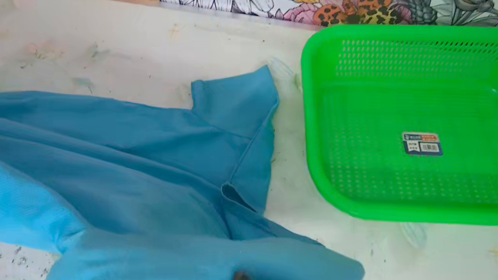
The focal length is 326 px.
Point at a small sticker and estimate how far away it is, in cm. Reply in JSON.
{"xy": [422, 143], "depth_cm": 49.5}
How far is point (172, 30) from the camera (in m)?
0.627
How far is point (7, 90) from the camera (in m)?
0.575
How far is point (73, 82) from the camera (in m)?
0.575
